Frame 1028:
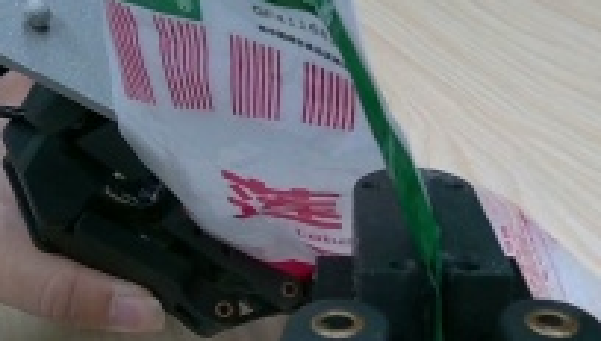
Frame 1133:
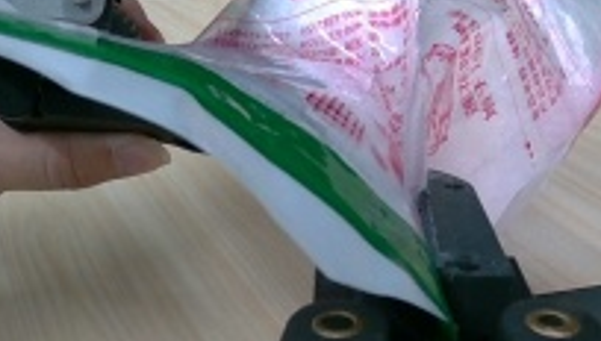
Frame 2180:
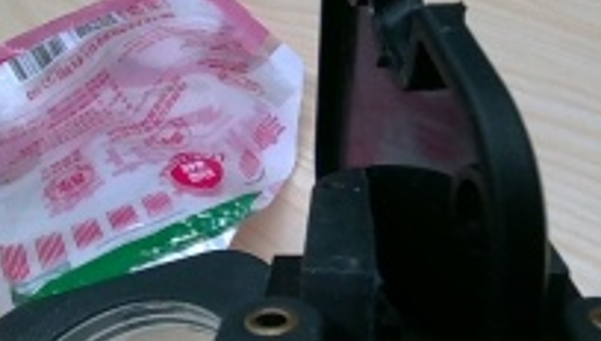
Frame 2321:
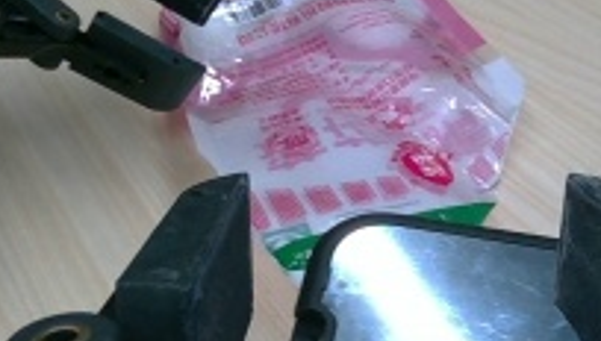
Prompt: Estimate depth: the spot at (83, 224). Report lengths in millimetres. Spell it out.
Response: Two hundred sixty-two millimetres.

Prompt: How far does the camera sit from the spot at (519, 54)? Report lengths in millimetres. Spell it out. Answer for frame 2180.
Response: Three hundred seven millimetres.

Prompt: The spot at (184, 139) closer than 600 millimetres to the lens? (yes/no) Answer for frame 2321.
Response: Yes.

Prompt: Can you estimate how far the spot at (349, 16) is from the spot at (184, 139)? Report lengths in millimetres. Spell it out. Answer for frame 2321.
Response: Ninety-seven millimetres.

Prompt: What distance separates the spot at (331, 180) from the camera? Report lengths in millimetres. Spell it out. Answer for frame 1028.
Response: One hundred thirty-five millimetres.

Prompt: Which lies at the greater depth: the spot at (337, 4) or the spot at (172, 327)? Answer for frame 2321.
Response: The spot at (337, 4).

